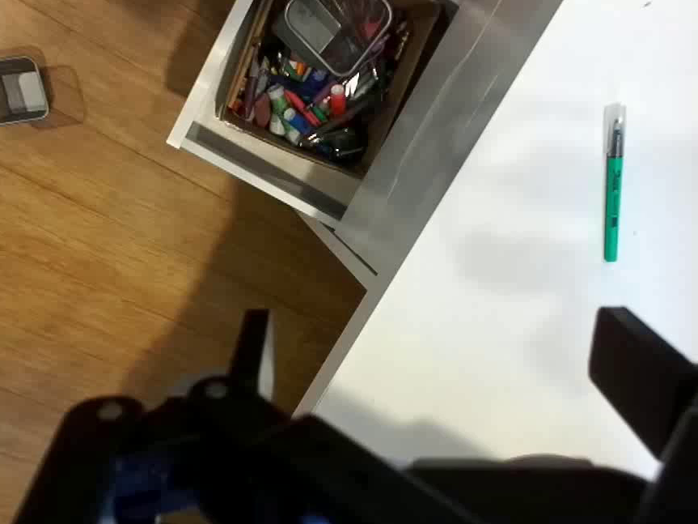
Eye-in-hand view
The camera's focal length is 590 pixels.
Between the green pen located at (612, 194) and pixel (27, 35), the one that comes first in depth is the green pen located at (612, 194).
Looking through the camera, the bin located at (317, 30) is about 0.73 meters away.
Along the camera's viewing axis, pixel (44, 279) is 1.12 meters out.
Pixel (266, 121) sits 0.75 meters from the camera.
